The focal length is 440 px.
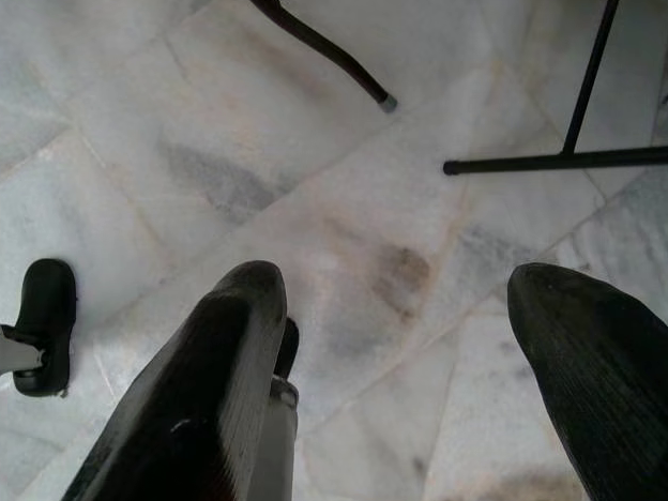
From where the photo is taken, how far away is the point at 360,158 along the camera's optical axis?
0.67 m

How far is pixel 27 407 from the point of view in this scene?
0.62 meters

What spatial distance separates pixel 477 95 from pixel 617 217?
11.94 inches

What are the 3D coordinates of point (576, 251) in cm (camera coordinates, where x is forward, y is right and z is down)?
(69.4, 38.9, 0.1)

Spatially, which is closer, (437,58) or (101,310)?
(101,310)

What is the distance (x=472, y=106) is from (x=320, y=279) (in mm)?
367

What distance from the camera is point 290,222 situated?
2.149ft

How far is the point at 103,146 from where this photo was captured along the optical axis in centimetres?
64.4

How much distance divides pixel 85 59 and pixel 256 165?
1.006 feet

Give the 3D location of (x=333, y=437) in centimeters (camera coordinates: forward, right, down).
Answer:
(65.1, -0.1, 27.9)

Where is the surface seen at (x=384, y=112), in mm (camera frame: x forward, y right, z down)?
(678, 80, -216)

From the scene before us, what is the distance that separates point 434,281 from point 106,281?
0.49 meters

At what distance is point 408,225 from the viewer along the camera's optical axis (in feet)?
2.19

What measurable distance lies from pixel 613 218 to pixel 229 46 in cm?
67.4

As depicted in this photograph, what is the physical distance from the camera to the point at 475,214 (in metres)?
0.68

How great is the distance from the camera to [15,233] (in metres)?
0.63

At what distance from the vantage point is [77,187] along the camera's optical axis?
0.64m

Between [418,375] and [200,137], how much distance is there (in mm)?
489

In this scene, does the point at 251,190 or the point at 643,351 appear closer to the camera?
the point at 643,351

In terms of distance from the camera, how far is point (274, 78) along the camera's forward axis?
66.8cm

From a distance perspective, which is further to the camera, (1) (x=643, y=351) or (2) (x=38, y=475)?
(2) (x=38, y=475)
